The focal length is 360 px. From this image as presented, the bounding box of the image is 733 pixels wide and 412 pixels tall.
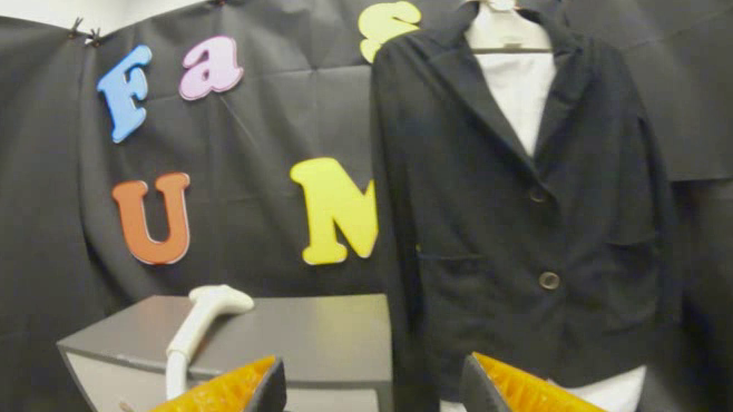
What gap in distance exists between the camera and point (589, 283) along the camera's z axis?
38.6cm

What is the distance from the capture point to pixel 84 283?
872 millimetres

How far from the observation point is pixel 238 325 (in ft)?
1.688

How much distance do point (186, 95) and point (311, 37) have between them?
16.46 inches

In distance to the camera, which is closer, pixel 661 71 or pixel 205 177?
pixel 661 71

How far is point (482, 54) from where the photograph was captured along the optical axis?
0.452 metres

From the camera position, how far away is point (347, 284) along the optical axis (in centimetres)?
95.1

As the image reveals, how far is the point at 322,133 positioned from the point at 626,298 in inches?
32.08

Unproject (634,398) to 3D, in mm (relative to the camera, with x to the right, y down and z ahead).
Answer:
(410, 332, 349)

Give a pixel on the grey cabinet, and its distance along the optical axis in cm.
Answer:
(325, 339), 46.1 cm

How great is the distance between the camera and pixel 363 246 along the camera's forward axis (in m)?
0.937

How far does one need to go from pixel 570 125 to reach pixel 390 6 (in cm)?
78.3

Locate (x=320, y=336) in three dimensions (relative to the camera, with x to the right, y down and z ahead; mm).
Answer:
(-66, 209, 470)

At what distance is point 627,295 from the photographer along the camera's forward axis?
1.223 feet

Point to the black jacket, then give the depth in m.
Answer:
(526, 205), 0.412 m

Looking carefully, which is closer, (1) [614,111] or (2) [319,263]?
(1) [614,111]

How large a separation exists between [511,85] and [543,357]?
16.85 inches

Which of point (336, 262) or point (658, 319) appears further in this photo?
point (336, 262)

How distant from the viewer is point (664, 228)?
382 millimetres
